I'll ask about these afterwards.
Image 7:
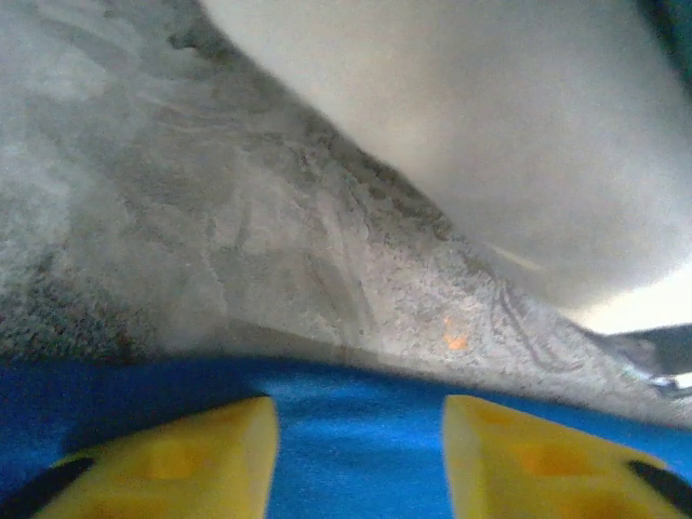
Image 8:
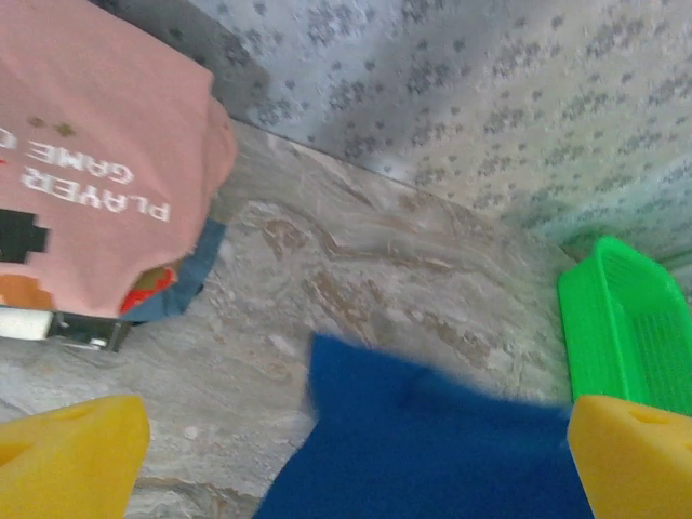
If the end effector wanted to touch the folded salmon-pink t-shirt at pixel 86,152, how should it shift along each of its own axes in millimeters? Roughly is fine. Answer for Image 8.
left: 166, then up: 20, then forward: 191
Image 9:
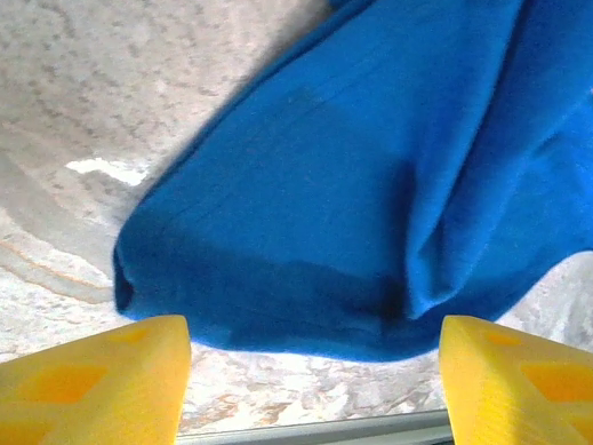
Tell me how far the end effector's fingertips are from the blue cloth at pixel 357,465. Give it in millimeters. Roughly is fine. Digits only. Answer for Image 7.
26
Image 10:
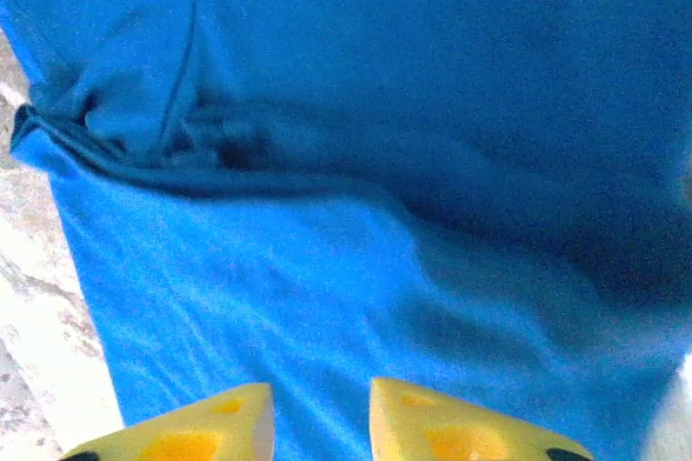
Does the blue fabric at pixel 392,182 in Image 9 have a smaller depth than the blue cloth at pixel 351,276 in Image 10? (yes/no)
no
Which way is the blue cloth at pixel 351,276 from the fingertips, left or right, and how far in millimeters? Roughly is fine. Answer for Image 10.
right: 7
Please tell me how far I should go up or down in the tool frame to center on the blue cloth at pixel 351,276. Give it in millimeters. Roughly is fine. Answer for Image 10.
up: 14
